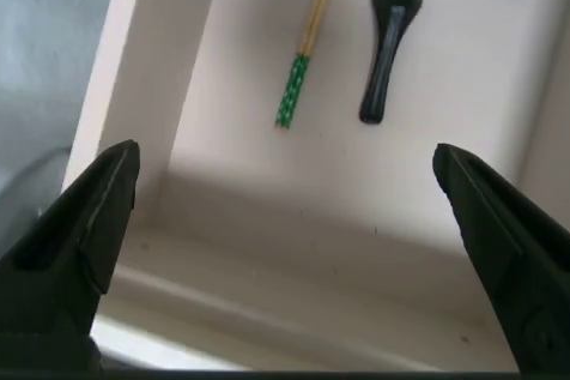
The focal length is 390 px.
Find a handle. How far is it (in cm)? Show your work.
Pixel: (375, 97)
Opposite edges: (369, 122), (395, 6)
Apparent size = sqrt((395 - 369)^2 + (122 - 6)^2) = 119 px
Physical size: about 11.4 cm
Depth = focal length * physical size / apparent size = 390 * 11.4 / 119 = 37.4 cm
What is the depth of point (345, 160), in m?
0.393
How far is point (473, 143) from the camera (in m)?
0.372
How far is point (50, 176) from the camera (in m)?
0.562
